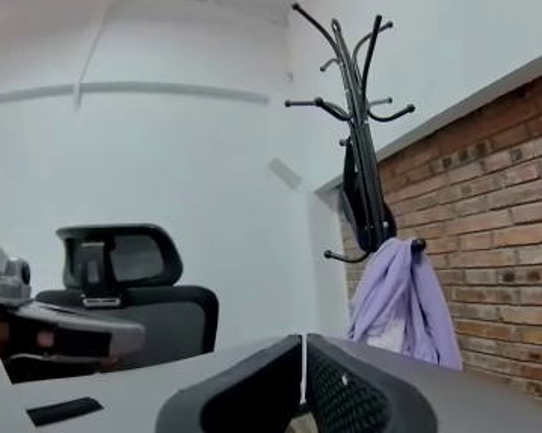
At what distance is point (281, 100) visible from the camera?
1.507 m

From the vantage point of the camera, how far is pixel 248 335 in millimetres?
1146

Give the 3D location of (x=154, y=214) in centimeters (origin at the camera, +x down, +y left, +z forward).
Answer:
(-1.1, 62.4, 117.4)

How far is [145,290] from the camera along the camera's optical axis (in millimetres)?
501

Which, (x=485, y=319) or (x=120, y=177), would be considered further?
(x=120, y=177)

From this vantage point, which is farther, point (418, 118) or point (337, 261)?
point (337, 261)

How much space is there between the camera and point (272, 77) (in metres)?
1.530

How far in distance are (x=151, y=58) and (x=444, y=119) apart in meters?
1.750

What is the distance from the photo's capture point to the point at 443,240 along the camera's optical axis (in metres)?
0.668

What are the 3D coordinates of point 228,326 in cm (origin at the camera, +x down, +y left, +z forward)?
(58.1, 23.4, 113.5)

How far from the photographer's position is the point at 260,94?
4.814ft

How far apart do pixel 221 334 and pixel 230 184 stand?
2.711ft

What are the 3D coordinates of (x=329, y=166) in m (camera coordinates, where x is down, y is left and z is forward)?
(-0.258, -0.298, 1.125)

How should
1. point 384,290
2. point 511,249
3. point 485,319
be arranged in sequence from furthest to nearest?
point 485,319 → point 511,249 → point 384,290

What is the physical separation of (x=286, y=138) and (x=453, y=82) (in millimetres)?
1062

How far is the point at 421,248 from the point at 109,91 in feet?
5.896

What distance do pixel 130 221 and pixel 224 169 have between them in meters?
0.588

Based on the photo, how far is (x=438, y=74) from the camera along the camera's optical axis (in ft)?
1.702

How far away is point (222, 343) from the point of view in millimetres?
1104

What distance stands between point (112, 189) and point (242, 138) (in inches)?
31.81

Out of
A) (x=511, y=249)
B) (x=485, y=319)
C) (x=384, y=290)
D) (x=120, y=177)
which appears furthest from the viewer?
(x=120, y=177)

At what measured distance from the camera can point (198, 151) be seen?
1309 mm

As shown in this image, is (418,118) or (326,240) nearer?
(418,118)
